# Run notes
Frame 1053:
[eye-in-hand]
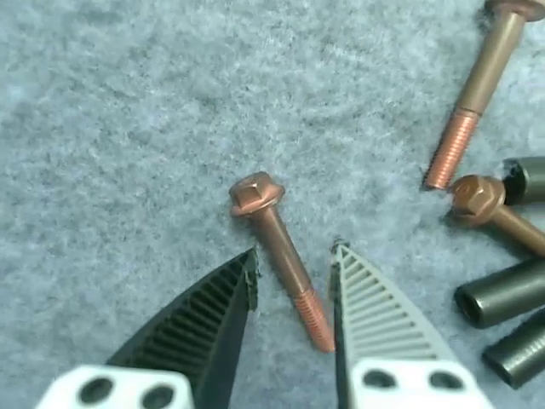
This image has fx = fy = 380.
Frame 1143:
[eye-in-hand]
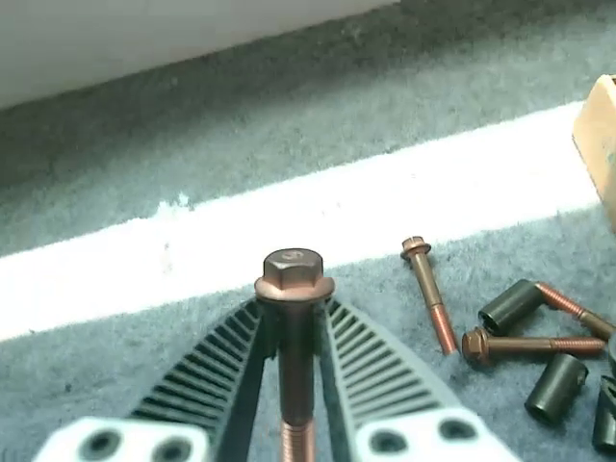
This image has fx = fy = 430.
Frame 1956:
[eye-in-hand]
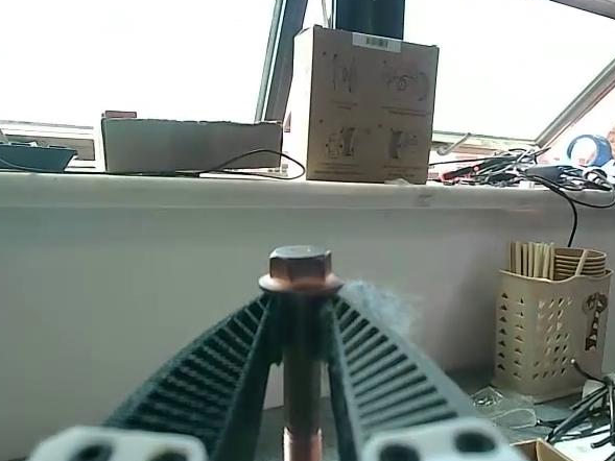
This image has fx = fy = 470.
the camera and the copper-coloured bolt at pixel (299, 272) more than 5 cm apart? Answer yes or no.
yes
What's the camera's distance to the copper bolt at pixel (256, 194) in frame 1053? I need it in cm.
12.6 cm
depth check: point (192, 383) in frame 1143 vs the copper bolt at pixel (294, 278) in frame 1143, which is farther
the copper bolt at pixel (294, 278) in frame 1143
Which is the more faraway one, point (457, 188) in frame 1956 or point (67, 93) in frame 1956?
point (67, 93) in frame 1956
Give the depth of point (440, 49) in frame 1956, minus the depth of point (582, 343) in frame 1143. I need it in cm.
41.2 cm
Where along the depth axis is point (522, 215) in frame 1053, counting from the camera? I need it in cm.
15.7 cm
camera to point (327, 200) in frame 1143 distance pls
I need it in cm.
32.1 cm
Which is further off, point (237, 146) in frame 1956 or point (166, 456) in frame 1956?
point (237, 146) in frame 1956
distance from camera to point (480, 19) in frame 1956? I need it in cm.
118.8 cm
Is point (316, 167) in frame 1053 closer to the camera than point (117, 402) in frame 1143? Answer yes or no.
yes
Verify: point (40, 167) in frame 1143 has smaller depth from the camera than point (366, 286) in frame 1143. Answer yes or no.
no
